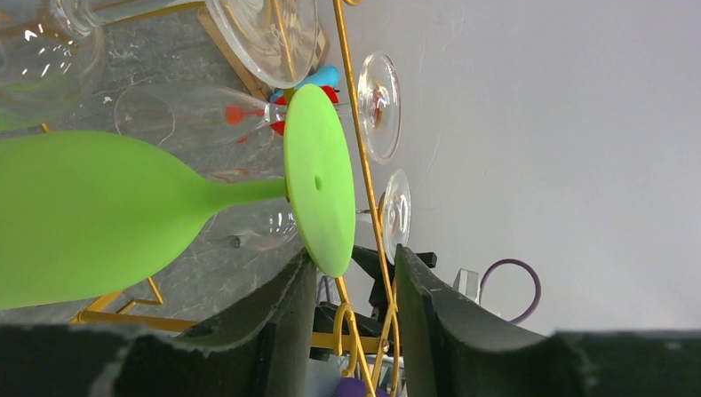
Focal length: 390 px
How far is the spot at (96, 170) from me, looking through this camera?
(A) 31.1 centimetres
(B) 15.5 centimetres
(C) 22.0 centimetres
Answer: B
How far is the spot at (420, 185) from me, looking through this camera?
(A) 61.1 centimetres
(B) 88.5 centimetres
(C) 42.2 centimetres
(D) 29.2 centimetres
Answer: B
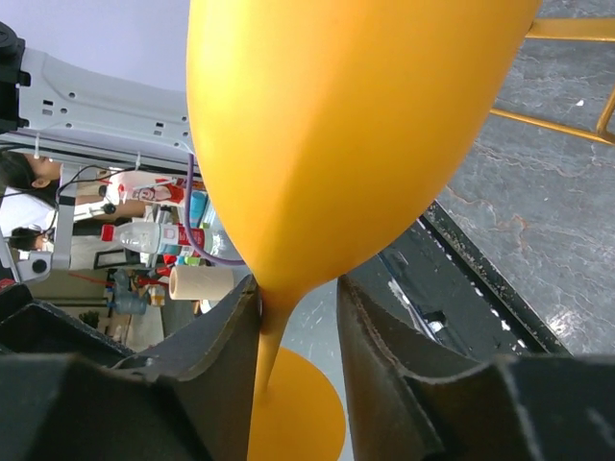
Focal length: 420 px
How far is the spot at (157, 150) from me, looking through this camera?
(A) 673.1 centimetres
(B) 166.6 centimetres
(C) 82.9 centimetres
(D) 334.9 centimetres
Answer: C
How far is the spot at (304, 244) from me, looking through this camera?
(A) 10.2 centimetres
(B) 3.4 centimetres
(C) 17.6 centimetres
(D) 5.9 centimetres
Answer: A
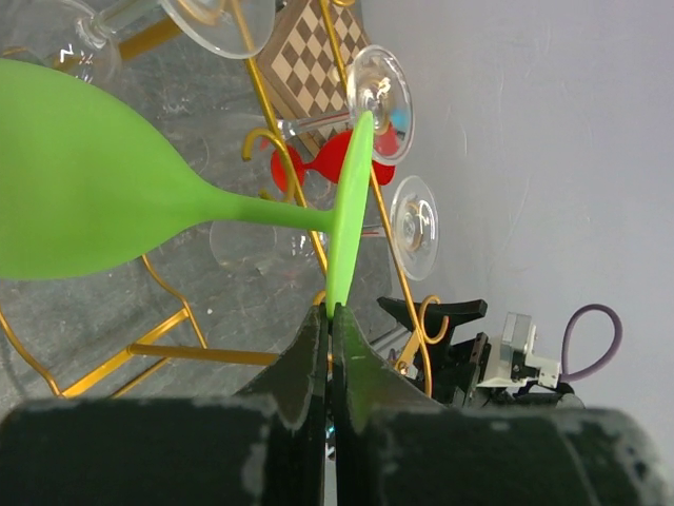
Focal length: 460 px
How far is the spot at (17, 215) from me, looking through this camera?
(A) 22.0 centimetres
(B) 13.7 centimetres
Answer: B
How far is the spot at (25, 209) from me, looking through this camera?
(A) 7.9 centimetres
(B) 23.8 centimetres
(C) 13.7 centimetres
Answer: C
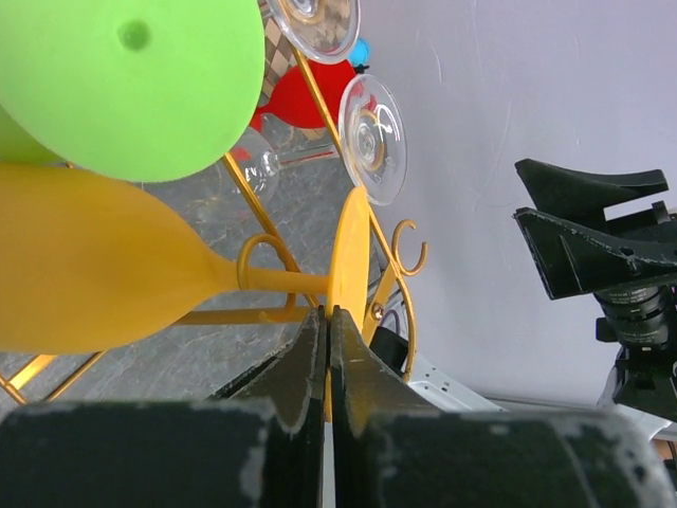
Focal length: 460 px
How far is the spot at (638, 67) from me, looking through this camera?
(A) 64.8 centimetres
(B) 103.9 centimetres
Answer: A
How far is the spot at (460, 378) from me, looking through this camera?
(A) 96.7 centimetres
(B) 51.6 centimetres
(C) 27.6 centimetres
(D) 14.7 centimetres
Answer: A
